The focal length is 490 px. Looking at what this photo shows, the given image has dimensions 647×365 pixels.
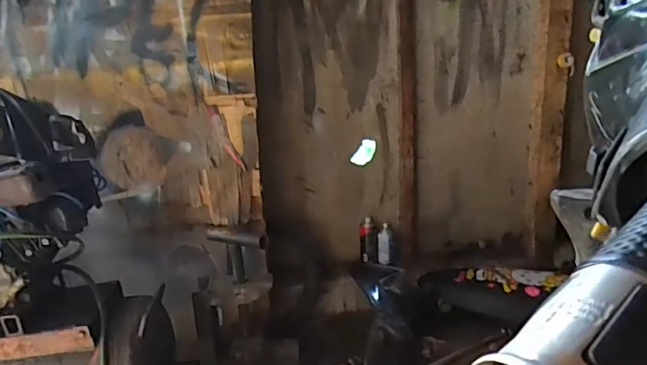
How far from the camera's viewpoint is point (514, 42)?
6.247 ft

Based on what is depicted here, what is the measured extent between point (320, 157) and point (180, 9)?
0.707 metres

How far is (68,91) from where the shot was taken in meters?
1.440

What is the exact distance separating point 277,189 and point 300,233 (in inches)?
7.57

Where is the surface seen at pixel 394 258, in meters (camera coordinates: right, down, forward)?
(0.284, 0.303, 1.977)

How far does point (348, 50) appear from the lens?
1791 millimetres

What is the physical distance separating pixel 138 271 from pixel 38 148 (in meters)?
0.628

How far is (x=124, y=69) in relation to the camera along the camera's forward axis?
1.458m

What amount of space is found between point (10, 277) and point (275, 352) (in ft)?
2.632

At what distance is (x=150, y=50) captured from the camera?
1.445 m

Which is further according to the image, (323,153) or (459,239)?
(459,239)

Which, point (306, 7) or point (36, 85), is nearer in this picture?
point (36, 85)

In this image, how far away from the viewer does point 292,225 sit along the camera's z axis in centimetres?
182.9

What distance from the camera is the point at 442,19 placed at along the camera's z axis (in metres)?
1.832

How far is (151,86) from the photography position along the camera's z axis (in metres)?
1.483

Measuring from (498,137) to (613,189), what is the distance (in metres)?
1.853

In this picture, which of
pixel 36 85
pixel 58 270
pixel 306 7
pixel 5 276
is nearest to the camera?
pixel 5 276

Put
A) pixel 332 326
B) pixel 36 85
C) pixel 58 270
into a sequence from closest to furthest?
pixel 58 270
pixel 36 85
pixel 332 326

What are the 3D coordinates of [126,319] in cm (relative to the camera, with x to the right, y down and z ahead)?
(-45.7, 31.8, 114.9)

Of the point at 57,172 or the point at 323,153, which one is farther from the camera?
the point at 323,153

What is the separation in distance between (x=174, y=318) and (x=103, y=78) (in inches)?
30.83

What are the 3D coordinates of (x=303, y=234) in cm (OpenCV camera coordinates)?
(-7.4, 19.3, 185.1)

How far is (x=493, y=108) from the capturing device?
1.936 m
